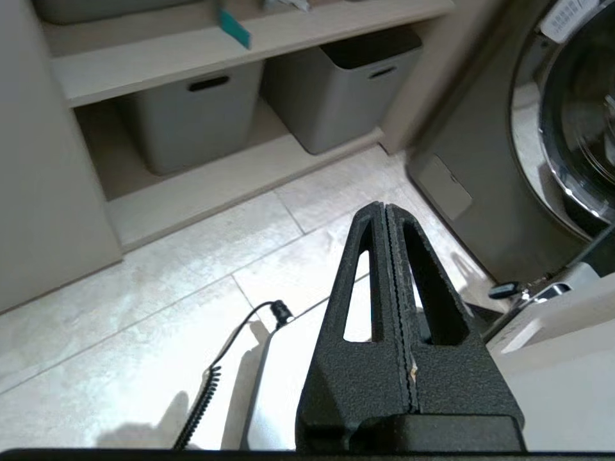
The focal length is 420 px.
Input: Tell me how far it is between the tiled floor @ (129, 307) and the point at (464, 57). No need to be exact. Don't use digits.
Output: Ninety-two centimetres.
Input: i need the depth for the tiled floor @ (129, 307)
No need to be exact. Don't use digits.
Output: Eighty-eight centimetres.
Input: So how far away from us is the point at (198, 63) in this picture? No need to be exact. Don't use digits.
Output: Sixty-three centimetres.
